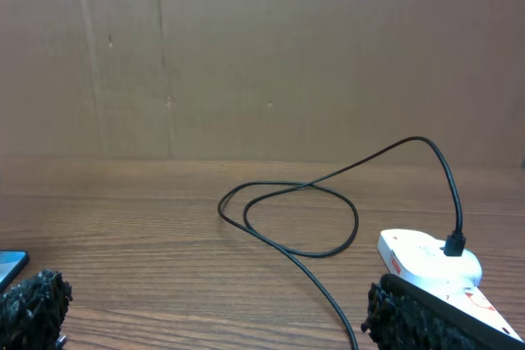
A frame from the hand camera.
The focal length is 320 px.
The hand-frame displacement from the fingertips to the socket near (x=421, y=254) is 0.186 m to the right, 0.121 m down and 0.167 m forward.
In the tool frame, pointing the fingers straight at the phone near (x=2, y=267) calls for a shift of 0.252 m to the left and 0.174 m down.
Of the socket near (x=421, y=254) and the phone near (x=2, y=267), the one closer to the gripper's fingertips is the socket.
